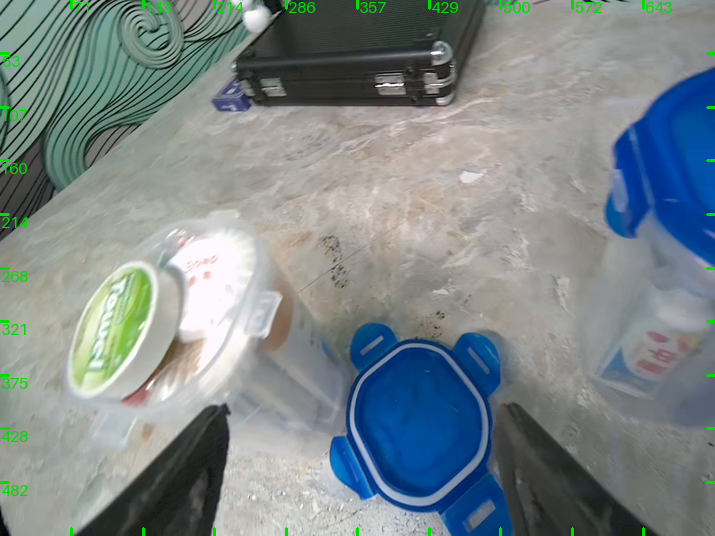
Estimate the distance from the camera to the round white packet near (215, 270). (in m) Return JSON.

{"answer_m": 0.135}

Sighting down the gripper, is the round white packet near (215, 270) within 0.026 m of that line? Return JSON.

{"answer": false}

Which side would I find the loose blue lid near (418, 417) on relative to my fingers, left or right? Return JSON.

{"answer": "right"}

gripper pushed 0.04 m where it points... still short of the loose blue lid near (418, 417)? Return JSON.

{"answer": true}

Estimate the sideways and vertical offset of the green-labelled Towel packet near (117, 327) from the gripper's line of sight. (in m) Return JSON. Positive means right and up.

{"right_m": -0.087, "up_m": 0.002}

